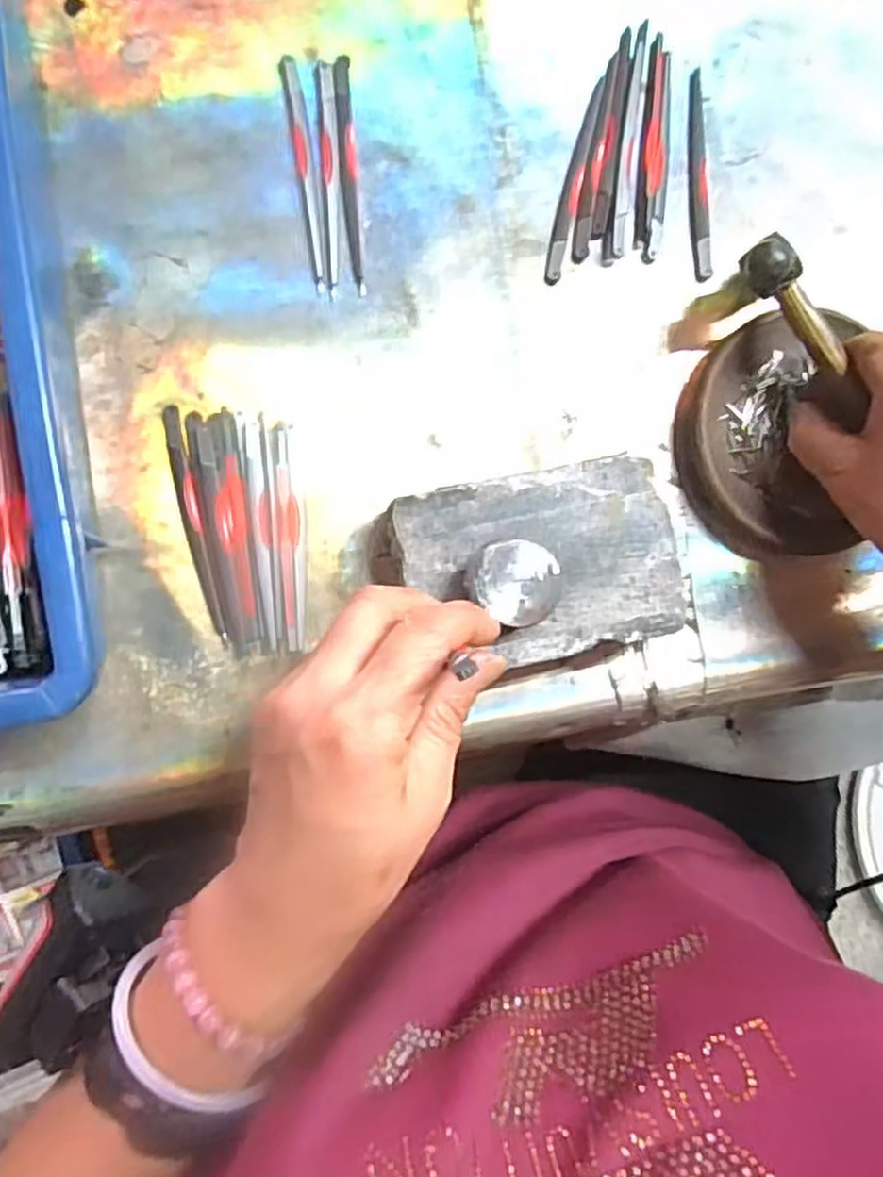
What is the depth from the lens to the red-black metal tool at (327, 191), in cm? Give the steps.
Edge pixels: (322, 62), (333, 287)
True span across the line of sight ≈ 10.4 cm
Span in the image = √((333 - 322)² + (287 - 62)²) = 225 px
Focal length ≈ 740 px
Depth = focal length · true span / span in the image = 740 · 10.4 / 225 = 34.2 cm
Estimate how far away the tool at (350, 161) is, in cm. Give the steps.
Edge pixels: (342, 55), (359, 296)
True span across the line of sight ≈ 11.2 cm
Span in the image = √((359 - 342)² + (296 - 55)²) = 242 px
Depth = focal length · true span / span in the image = 740 · 11.2 / 242 = 34.2 cm
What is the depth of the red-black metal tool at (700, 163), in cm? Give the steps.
Edge pixels: (692, 72), (702, 284)
True span across the line of sight ≈ 10.1 cm
Span in the image = √((702 - 692)² + (284 - 72)²) = 212 px
Depth = focal length · true span / span in the image = 740 · 10.1 / 212 = 35.3 cm
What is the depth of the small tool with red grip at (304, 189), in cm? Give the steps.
Edge pixels: (287, 56), (324, 293)
True span across the line of sight ≈ 11.0 cm
Span in the image = √((324 - 287)² + (293 - 56)²) = 240 px
Depth = focal length · true span / span in the image = 740 · 11.0 / 240 = 33.9 cm
